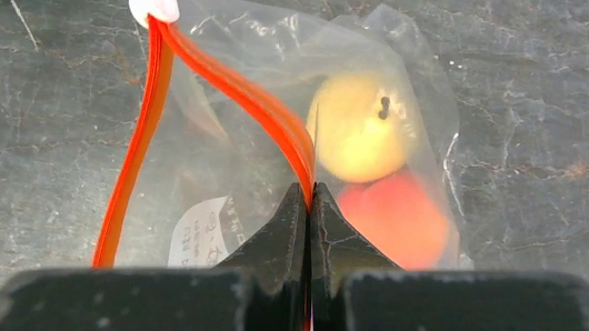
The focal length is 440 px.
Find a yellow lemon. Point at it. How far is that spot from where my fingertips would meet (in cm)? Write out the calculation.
Where the fingertips would meet: pixel (308, 188), depth ≈ 14.9 cm
Yellow lemon: pixel (363, 126), depth ≈ 32.6 cm
Forward = object depth − fingertip depth = 32.6 − 14.9 = 17.7 cm
Right of the fingertips ≈ 3.9 cm
Down from the fingertips ≈ -2.7 cm
Straight-line distance = √(forward² + right² + down²) = √(17.7² + 3.9² + (-2.7)²) = 18.3 cm
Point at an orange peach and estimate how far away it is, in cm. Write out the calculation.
Pixel: (398, 216)
Edge pixels: (368, 186), (439, 256)
Size in the image = √((439 − 368)² + (256 − 186)²) = 100 px
True size ≈ 7.7 cm
Depth = focal length × true size / size in the image = 440 × 7.7 / 100 = 33.9 cm
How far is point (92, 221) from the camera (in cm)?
32.4
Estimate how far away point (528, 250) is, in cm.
34.4
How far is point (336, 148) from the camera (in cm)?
32.5
